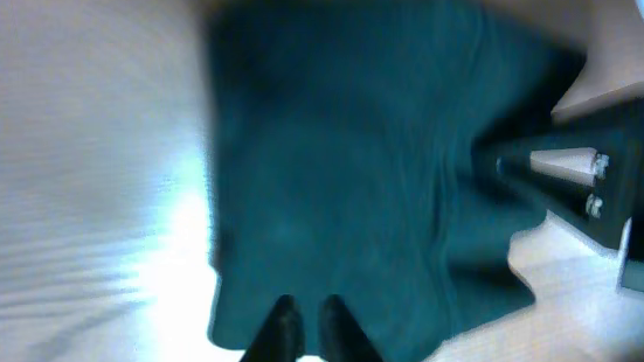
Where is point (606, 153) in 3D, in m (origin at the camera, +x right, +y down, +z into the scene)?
(0.120, -0.012, 0.162)

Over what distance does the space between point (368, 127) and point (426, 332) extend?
0.536ft

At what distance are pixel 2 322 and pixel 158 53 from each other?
6.90 inches

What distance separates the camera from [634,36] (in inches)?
10.13

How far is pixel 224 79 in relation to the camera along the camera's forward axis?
0.654ft

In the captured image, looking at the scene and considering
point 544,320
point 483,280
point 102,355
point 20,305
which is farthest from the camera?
point 544,320

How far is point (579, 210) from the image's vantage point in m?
0.173

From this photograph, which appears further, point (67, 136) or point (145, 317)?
point (145, 317)

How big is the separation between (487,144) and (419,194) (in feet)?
0.180

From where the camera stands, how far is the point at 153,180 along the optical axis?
0.205 metres

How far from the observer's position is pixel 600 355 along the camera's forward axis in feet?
1.146

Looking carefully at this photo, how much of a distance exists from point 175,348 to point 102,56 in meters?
0.178

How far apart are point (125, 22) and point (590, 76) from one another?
287mm

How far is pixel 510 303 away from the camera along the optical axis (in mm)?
296

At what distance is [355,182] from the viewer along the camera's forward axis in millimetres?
238

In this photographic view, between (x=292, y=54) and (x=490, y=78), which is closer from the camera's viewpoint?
(x=292, y=54)

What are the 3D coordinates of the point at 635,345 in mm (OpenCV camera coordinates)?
(290, 152, 357)

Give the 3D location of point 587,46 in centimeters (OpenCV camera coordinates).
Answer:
(17.3, -8.8, 25.0)

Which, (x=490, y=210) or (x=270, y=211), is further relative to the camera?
(x=490, y=210)

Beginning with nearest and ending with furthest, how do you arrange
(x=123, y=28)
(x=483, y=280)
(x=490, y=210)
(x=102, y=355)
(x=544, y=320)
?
(x=123, y=28) → (x=102, y=355) → (x=490, y=210) → (x=483, y=280) → (x=544, y=320)

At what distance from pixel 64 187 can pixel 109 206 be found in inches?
0.92

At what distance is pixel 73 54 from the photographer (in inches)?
7.00

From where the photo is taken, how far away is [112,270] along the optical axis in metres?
0.214
